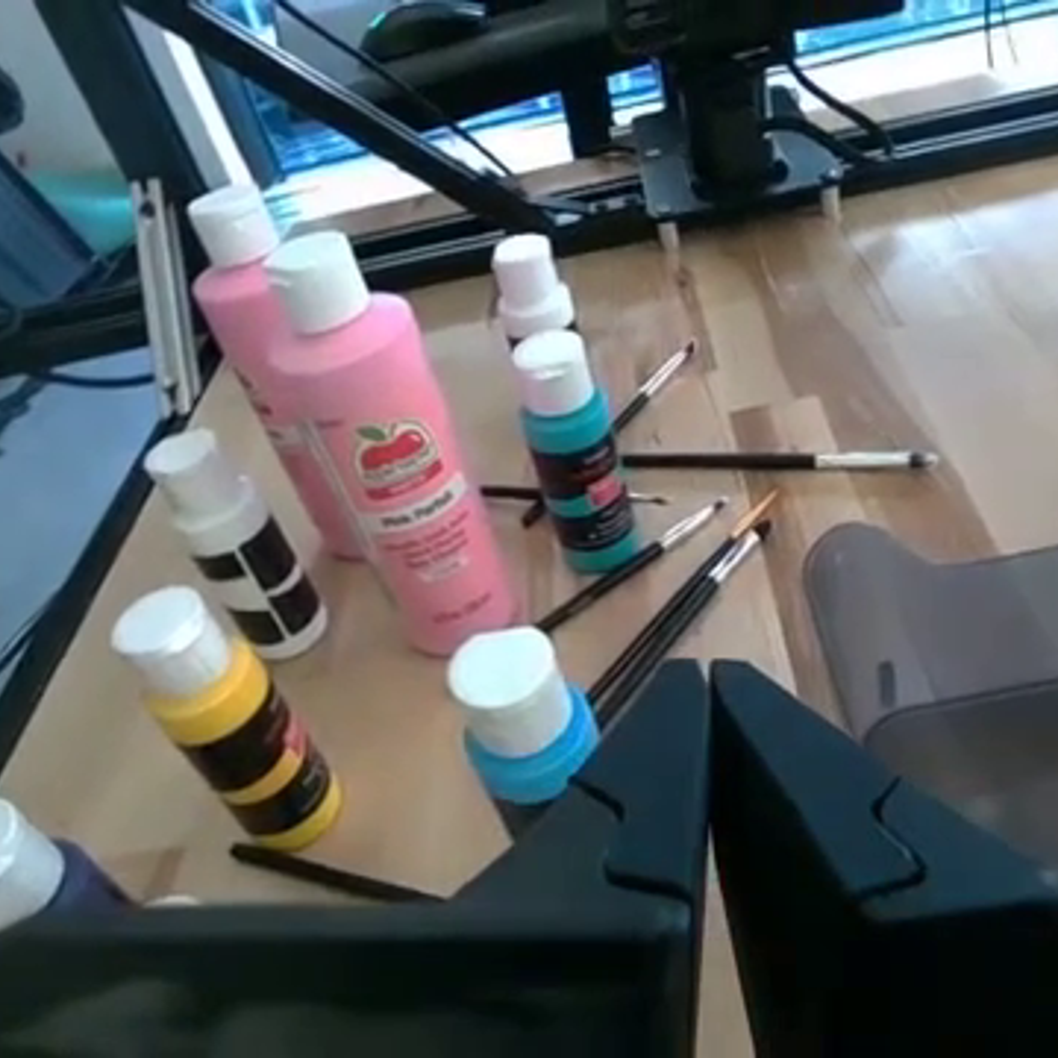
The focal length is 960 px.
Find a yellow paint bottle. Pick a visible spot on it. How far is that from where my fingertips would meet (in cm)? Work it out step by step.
Where the fingertips would meet: at (721, 694), depth ≈ 10.9 cm
Yellow paint bottle: at (213, 700), depth ≈ 28.1 cm
Ahead = object depth - fingertip depth = 28.1 - 10.9 = 17.2 cm
Right of the fingertips ≈ -13.4 cm
Down from the fingertips ≈ 3.1 cm
Straight-line distance = sqrt(ahead^2 + right^2 + down^2) = sqrt(17.2^2 + (-13.4)^2 + 3.1^2) = 22.0 cm
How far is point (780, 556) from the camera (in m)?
0.388
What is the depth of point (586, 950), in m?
0.034
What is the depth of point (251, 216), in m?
0.352
